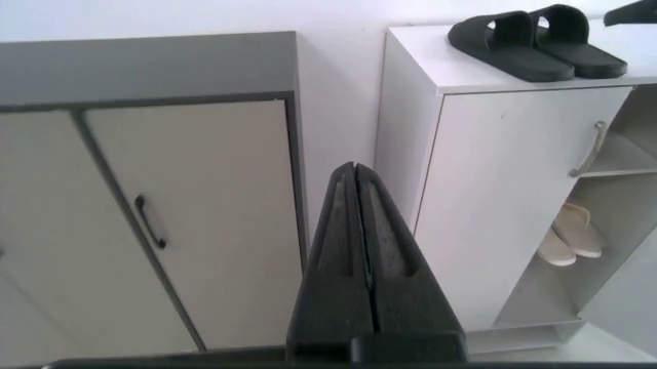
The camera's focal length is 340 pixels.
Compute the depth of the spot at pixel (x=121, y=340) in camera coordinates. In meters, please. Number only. 0.708
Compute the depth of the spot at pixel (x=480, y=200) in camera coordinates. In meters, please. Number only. 0.503
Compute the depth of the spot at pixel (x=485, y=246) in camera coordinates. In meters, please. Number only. 0.585
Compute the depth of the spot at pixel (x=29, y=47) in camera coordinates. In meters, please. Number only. 0.530
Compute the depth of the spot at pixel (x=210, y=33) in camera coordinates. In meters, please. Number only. 0.568
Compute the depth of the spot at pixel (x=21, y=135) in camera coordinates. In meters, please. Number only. 0.388
